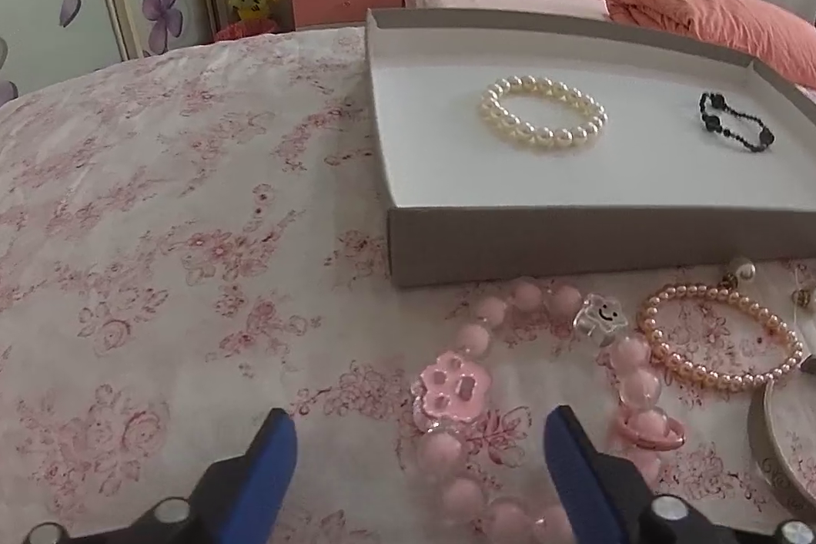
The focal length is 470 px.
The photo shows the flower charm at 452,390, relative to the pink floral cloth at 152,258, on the right.
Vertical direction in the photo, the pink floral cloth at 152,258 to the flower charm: down.
